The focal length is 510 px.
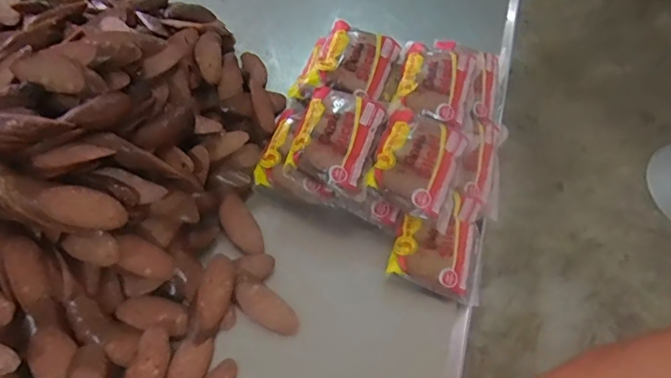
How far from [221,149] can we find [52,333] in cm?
27.5

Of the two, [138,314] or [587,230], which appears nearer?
[138,314]

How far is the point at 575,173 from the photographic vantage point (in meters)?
1.936

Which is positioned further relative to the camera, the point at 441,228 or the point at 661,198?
the point at 661,198

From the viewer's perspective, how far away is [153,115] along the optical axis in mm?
604

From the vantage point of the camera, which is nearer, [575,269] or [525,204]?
[575,269]

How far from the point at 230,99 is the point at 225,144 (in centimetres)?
8.6

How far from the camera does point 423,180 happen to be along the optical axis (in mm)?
611

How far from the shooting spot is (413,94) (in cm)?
67.1

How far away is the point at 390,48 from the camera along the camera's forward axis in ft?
2.331

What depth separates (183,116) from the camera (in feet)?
2.022

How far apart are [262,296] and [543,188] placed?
1.346m

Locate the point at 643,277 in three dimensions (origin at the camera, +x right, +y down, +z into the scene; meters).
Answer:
(0.946, 0.272, 1.564)

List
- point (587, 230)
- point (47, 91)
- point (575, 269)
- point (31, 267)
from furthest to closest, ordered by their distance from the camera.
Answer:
point (587, 230), point (575, 269), point (47, 91), point (31, 267)

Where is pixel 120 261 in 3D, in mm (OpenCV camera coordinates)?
(-227, 77, 538)

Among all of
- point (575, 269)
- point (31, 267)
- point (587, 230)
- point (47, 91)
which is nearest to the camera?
point (31, 267)

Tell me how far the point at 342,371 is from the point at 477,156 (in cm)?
31.9

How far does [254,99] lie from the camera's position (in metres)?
0.707

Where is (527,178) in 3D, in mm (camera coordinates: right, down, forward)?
(639, -34, 1692)

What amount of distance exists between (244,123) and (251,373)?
1.052ft

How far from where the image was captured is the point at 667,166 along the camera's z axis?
181.9 centimetres

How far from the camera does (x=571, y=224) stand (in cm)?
164.2

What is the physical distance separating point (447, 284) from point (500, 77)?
359mm
